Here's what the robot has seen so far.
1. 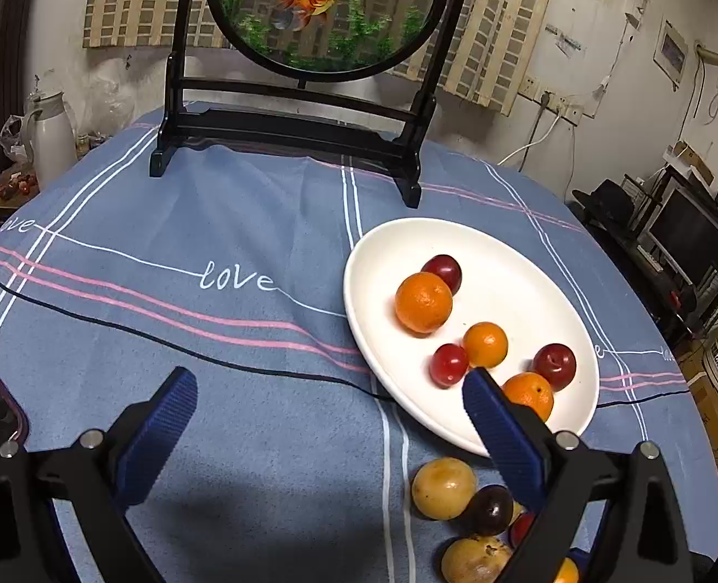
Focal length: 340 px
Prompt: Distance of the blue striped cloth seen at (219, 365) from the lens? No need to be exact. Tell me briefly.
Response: It's about 200 millimeters away.

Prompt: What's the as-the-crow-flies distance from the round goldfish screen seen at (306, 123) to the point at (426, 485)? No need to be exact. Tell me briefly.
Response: About 428 millimeters, straight-line.

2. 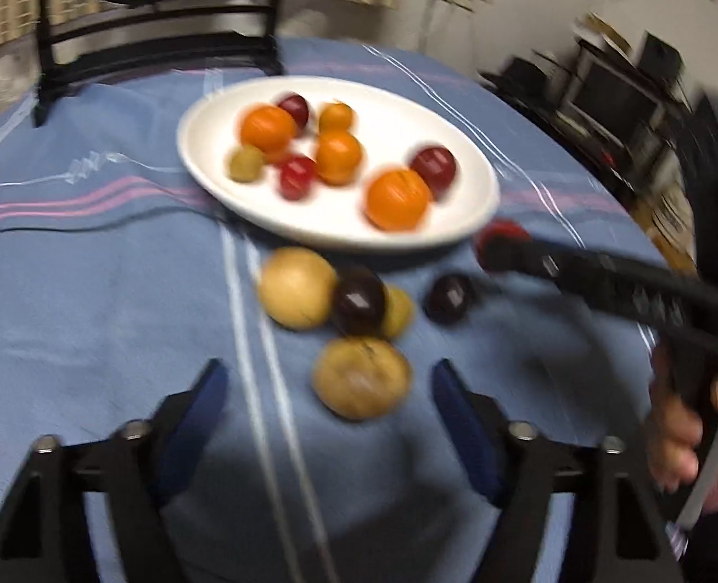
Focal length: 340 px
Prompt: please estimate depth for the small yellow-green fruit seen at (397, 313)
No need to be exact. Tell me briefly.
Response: Roughly 160 millimeters.

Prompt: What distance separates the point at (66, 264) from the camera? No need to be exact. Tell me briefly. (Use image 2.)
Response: I'd say 145 millimeters.

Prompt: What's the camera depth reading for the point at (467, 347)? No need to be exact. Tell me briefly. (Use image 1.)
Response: Depth: 239 millimeters.

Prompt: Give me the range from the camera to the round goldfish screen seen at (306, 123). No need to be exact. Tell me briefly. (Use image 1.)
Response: About 410 millimeters from the camera.

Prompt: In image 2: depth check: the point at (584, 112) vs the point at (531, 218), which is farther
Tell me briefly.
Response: It would be the point at (584, 112).

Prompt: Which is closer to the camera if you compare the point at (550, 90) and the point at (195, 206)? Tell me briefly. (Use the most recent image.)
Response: The point at (195, 206), it seems.

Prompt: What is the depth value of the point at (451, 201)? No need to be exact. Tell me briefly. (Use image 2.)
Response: The depth is 255 millimeters.

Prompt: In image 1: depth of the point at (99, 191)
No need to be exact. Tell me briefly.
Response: 270 millimeters, roughly.

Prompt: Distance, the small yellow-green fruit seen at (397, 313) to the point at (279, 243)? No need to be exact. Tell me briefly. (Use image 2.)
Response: That's roughly 81 millimeters.

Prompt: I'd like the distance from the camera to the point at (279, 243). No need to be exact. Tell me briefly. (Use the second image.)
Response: Estimated at 192 millimeters.

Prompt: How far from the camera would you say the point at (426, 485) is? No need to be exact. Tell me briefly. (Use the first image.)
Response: Looks like 159 millimeters.

